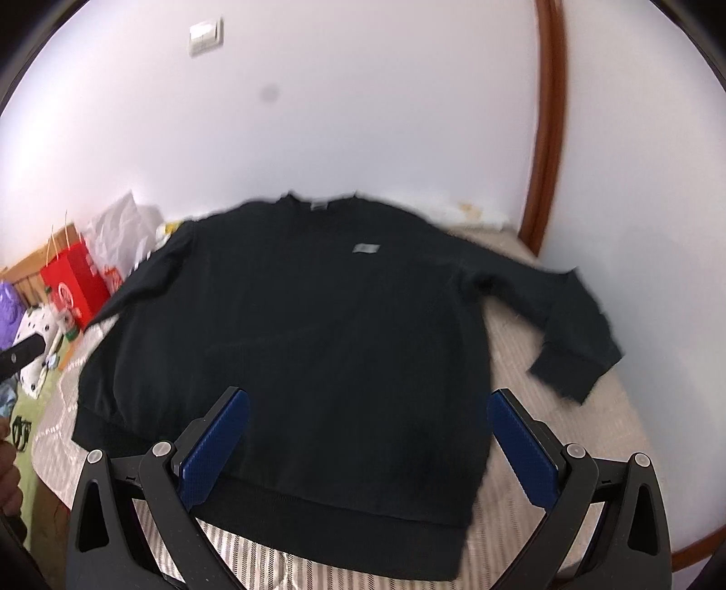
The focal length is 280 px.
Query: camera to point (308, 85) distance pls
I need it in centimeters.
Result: Estimated at 45.8 cm.
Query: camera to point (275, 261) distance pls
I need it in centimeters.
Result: Estimated at 47.9 cm.
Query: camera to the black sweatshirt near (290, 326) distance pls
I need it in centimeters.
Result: Estimated at 36.0 cm.
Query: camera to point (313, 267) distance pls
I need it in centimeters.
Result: Estimated at 46.3 cm.
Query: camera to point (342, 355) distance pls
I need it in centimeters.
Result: Estimated at 32.2 cm.
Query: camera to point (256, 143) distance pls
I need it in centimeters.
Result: Estimated at 53.4 cm.
